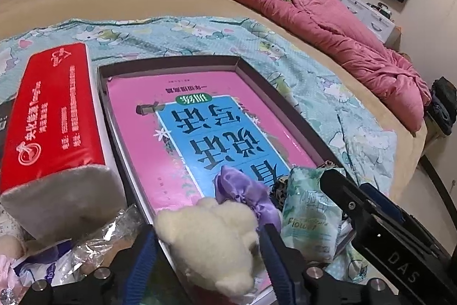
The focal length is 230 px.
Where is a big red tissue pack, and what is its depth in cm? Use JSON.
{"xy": [54, 119], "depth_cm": 11.5}
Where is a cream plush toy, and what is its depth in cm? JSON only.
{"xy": [212, 244], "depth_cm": 10.9}
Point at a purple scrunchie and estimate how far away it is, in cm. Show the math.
Pixel: (242, 189)
Opposite edges: (215, 177), (280, 216)
Apparent span = √((280 - 215)² + (216 - 177)²) = 76 px
Physical span ≈ 5.3 cm
Depth = focal length · physical span / apparent span = 230 · 5.3 / 76 = 16.0 cm
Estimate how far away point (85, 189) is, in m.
0.114
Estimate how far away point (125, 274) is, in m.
0.074
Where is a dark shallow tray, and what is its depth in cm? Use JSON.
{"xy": [172, 62], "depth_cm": 28.9}
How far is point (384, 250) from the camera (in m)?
0.086
